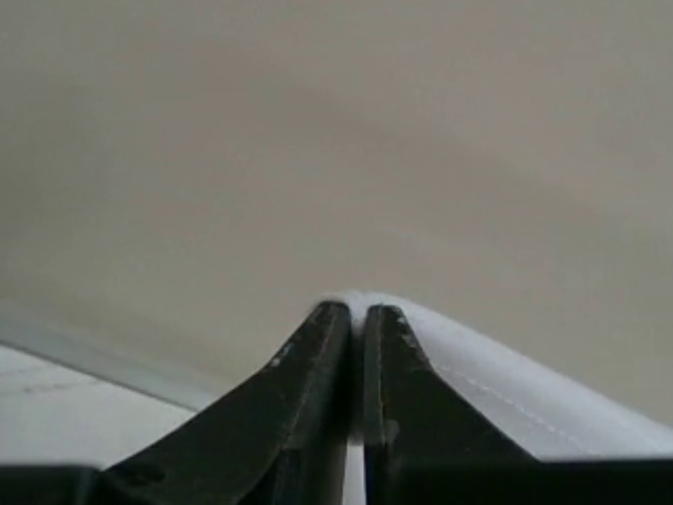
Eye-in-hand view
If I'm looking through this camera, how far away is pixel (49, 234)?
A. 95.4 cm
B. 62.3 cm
B

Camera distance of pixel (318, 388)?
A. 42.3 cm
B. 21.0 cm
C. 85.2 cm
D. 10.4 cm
D

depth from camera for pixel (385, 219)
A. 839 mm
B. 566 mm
B

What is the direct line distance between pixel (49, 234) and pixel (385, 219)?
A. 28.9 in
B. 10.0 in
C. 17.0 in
B

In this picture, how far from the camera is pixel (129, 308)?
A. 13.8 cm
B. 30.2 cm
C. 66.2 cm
C

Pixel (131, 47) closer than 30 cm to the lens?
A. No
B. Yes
A

